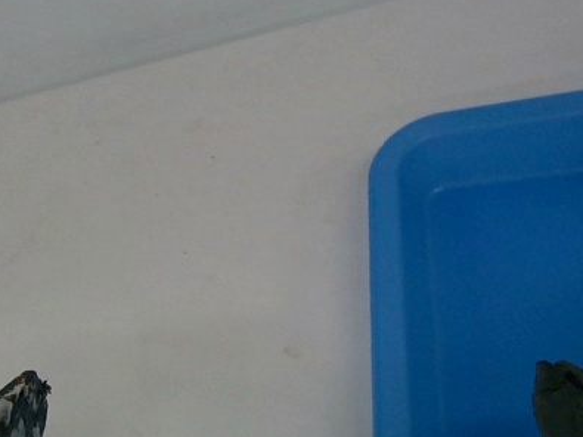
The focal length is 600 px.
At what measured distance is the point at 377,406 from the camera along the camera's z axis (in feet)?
0.697

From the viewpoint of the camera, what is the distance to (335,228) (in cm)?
30.4

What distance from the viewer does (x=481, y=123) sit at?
277 millimetres

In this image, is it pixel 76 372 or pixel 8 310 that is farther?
pixel 8 310

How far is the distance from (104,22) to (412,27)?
0.757 ft

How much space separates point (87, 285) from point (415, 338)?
190 millimetres

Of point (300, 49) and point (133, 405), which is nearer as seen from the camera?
point (133, 405)

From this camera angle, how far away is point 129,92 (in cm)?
42.8

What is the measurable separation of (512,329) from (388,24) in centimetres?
22.2

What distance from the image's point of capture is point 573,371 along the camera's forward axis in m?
0.101

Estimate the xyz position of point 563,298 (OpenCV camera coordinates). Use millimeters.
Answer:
(110, 33, 250)

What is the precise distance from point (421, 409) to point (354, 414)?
34mm

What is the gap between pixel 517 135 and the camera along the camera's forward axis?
0.276 metres

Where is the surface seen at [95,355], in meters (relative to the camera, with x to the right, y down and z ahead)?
(-0.103, 0.072, 0.300)

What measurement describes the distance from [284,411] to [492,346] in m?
0.091

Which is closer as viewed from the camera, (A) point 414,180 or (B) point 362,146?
(A) point 414,180

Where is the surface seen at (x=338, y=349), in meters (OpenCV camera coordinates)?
(0.021, 0.059, 0.264)

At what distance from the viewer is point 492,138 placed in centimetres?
27.8

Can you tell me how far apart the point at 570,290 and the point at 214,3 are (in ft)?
1.027

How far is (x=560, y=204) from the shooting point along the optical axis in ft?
0.902

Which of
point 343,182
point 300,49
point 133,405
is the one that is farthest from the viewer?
point 300,49

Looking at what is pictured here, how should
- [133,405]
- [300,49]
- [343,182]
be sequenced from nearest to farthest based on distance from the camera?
[133,405]
[343,182]
[300,49]

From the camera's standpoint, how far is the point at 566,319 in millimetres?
244
